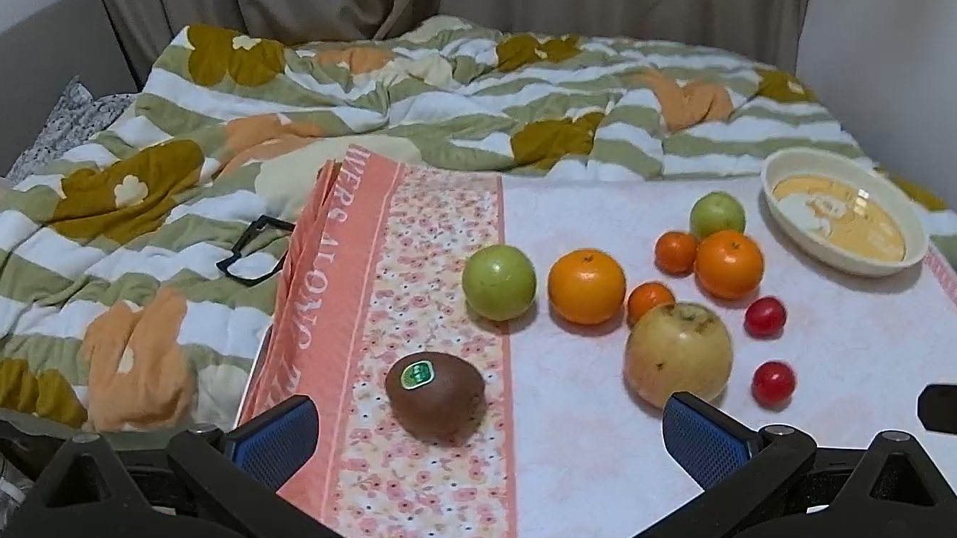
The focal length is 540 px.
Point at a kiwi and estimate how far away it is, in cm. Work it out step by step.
Position in the image: (435, 396)
Opposite edges: (385, 392), (486, 403)
Apparent size = √((486 - 385)² + (403 - 392)²) = 102 px
True size ≈ 6.3 cm
Depth = focal length × true size / apparent size = 540 × 6.3 / 102 = 33.4 cm
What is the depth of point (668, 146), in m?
0.970
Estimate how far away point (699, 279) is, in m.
0.431
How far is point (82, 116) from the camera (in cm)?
102.8
